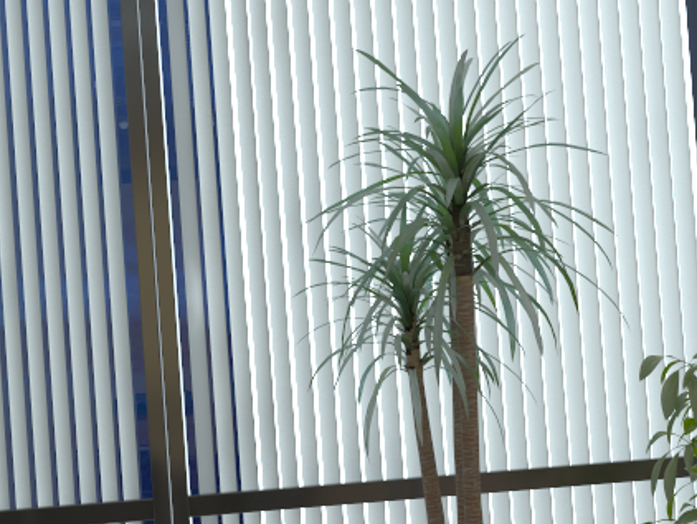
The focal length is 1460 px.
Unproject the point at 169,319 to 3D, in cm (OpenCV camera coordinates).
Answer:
(-68, 22, 550)

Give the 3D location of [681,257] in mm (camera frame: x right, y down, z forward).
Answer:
(1321, -19, 5781)

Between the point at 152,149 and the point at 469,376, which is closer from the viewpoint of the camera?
the point at 469,376

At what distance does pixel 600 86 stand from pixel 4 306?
8.11ft

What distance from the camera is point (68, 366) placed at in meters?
5.62

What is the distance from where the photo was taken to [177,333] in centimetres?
552

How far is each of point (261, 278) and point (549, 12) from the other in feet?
5.07

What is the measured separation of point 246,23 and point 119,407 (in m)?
1.56

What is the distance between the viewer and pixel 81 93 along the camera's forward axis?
18.4 feet

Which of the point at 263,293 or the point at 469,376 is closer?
the point at 469,376

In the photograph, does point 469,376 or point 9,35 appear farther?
point 9,35

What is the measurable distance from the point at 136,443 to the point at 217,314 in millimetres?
589

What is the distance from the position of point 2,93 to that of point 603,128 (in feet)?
7.66

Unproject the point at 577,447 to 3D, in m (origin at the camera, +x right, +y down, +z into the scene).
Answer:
(0.90, 0.73, 5.72)

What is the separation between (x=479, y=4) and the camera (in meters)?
5.75

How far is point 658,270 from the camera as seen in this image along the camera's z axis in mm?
5731

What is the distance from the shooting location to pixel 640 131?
576cm

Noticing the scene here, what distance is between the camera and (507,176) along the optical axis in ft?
18.7

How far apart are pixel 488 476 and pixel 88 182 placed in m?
1.91

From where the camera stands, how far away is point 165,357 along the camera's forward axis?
5.49 m

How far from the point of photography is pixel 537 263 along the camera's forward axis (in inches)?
202
